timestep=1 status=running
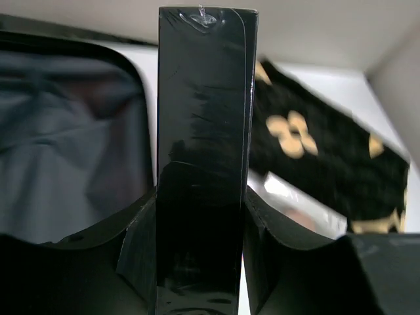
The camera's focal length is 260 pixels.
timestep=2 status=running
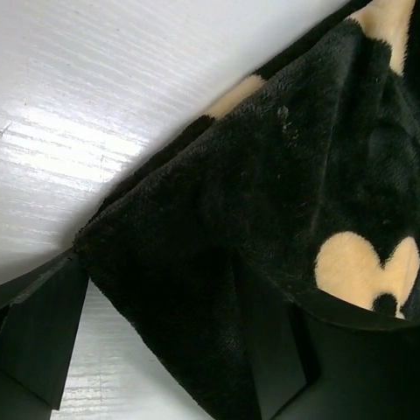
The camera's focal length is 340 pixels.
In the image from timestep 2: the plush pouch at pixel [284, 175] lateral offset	Right 5.9 cm.
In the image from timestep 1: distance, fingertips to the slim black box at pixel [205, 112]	5.7 cm.
